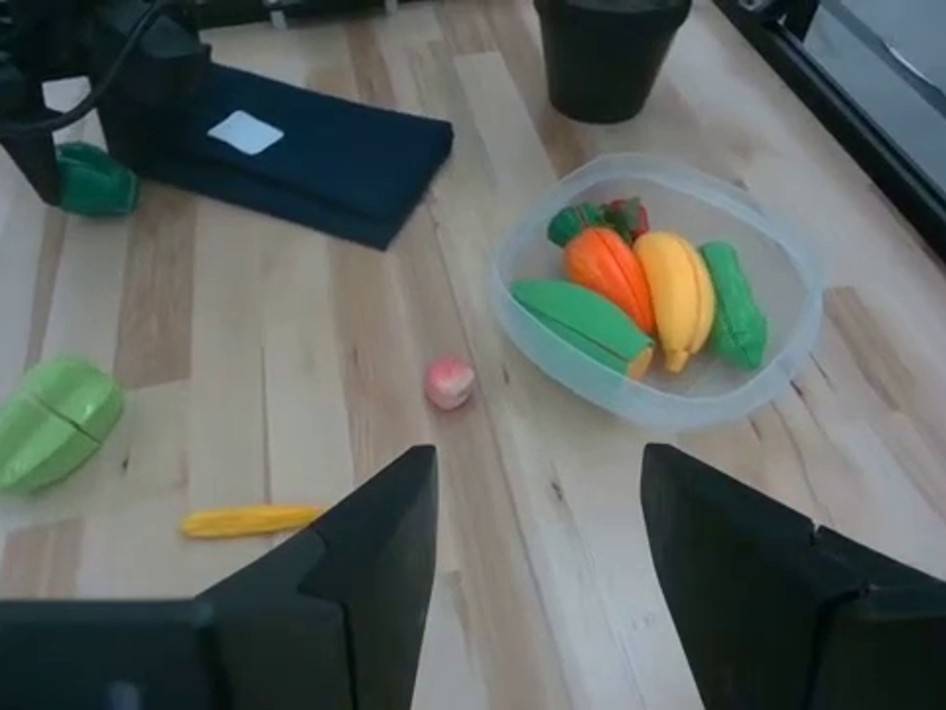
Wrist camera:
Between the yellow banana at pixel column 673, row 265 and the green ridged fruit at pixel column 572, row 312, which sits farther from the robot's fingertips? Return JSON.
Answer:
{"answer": "yellow banana"}
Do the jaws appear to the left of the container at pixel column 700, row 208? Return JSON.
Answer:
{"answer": true}
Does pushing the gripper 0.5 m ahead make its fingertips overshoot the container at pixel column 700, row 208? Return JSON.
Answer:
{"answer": true}
